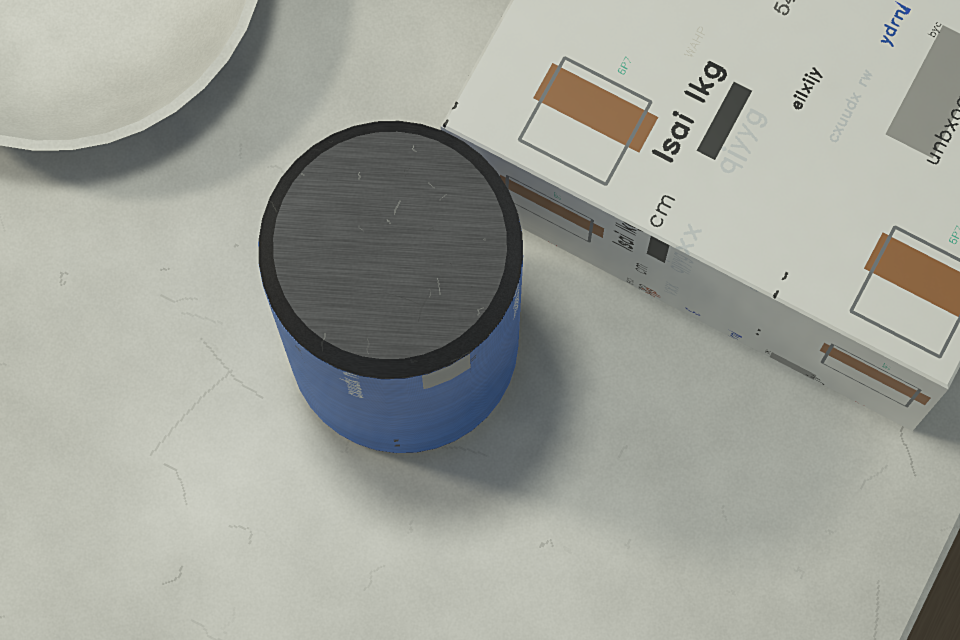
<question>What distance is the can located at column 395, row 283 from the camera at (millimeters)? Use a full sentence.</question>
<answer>The estimated depth of the can located at column 395, row 283 from the camera is 707 millimeters.</answer>
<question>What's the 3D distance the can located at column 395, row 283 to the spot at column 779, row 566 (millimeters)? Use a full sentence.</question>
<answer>A string stretched from the can located at column 395, row 283 to the spot at column 779, row 566 would measure 171 millimeters.</answer>
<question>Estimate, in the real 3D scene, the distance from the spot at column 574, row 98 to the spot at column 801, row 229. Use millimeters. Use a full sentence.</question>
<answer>A string stretched from the spot at column 574, row 98 to the spot at column 801, row 229 would measure 71 millimeters.</answer>
